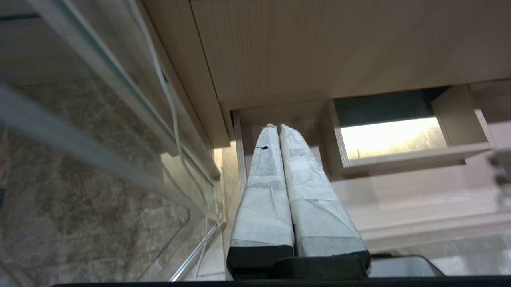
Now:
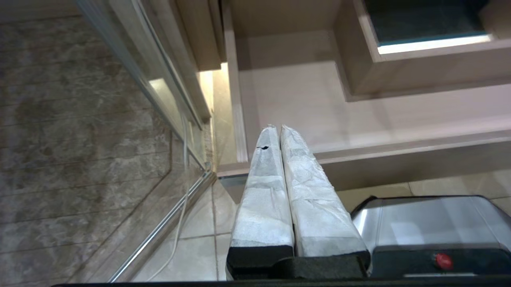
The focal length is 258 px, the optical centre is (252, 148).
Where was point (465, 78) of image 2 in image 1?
[415, 163]
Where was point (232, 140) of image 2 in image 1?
[238, 192]
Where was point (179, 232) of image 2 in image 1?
[197, 270]
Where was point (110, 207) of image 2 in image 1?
[142, 251]
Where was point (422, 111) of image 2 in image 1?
[383, 188]
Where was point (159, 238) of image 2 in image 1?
[182, 276]
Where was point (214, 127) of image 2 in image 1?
[223, 182]
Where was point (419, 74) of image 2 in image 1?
[380, 165]
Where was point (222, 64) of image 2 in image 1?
[231, 142]
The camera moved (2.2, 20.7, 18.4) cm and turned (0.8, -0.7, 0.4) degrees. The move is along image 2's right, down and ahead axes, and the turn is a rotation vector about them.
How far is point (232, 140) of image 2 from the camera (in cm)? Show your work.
Same point in image 1: (238, 192)
Lens distortion: small
With the camera's turn undone = (238, 192) rotated by (-0.8, 0.7, -0.4) degrees = (241, 196)
Shift in y = 196 - 140 = 56 px
Pixels from centre = 196 - 148 = 48 px
Depth = (focal length × move down - pixels from centre × move ahead) / shift = (258 × 20.7 - 48 × 18.4) / 56 = (5340.6 - 883.2) / 56 = 4457.4 / 56 = 79.6 cm
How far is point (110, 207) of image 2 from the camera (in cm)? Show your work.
Same point in image 1: (142, 251)
Lens distortion: small
With the camera's turn undone = (142, 251) rotated by (-0.8, 0.7, -0.4) degrees = (146, 255)
Shift in y = 255 - 207 = 48 px
Pixels from centre = 255 - 148 = 107 px
Depth = (focal length × move down - pixels from centre × move ahead) / shift = (258 × 20.7 - 107 × 18.4) / 48 = (5340.6 - 1968.8) / 48 = 3371.8 / 48 = 70.2 cm
